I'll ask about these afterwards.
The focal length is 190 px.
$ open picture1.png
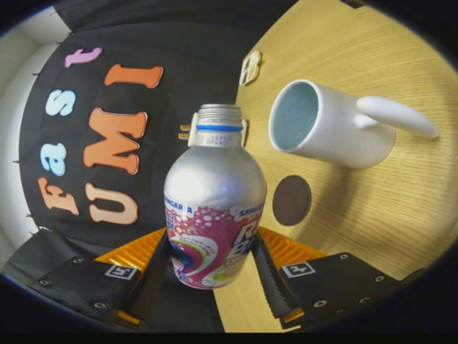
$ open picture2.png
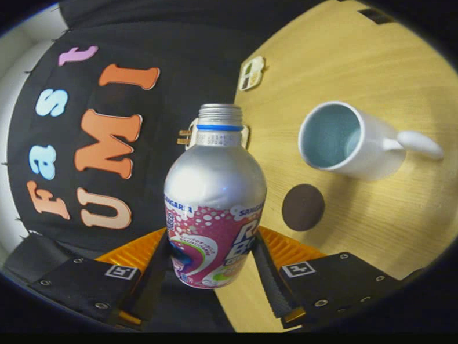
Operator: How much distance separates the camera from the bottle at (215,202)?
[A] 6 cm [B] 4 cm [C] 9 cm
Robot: C
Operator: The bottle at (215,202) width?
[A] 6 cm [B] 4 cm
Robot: A
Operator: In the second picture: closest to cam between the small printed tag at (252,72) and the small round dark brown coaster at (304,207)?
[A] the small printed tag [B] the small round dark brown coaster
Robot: B
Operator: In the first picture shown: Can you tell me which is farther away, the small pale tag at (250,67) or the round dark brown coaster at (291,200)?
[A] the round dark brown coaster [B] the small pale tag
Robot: B
